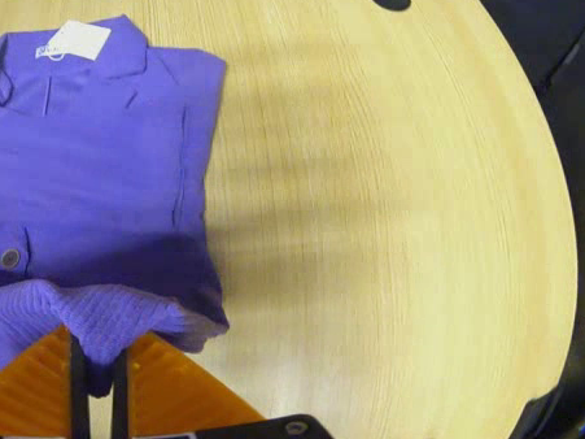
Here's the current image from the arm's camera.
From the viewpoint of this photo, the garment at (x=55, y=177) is 341 mm away.
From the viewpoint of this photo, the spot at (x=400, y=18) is 452 mm away.
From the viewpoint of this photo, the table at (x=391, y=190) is 389 mm away.
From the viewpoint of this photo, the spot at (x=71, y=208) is 335 mm away.
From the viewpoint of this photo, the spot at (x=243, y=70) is 411 mm away.
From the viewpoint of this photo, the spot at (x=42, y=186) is 336 mm away.
